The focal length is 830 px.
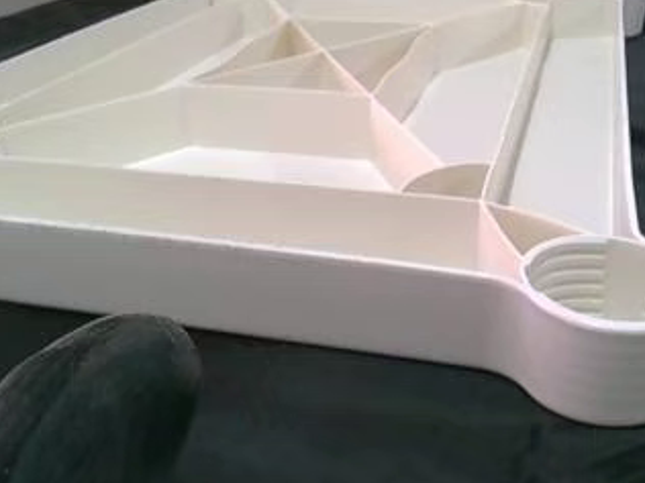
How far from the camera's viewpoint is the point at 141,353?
0.09 metres

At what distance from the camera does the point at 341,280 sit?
0.780 feet

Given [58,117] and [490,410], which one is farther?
[58,117]

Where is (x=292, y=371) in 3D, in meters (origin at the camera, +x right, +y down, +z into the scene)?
(-0.008, 0.038, 0.242)

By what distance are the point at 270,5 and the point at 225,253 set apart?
39.0cm

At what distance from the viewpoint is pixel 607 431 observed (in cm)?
20.7

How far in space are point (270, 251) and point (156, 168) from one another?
164 mm

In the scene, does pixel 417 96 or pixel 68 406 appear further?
pixel 417 96

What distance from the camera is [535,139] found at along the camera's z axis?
1.217ft

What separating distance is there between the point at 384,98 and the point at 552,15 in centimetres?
20.7

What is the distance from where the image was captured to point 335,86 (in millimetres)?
444

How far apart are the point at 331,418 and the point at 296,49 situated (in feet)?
1.13

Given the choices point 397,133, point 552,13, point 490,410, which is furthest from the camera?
point 552,13

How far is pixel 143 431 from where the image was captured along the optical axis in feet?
0.27

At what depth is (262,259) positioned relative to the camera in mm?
245

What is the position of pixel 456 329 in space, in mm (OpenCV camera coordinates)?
(38, 24, 231)

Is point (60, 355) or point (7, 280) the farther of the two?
point (7, 280)

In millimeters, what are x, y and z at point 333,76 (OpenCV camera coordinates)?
(7, -89, 447)

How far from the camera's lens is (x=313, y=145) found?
1.279 ft

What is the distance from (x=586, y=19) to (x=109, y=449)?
562 millimetres

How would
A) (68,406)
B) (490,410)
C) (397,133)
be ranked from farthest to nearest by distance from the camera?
(397,133), (490,410), (68,406)

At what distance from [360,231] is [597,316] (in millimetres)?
82

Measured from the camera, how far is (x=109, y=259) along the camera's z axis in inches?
10.39
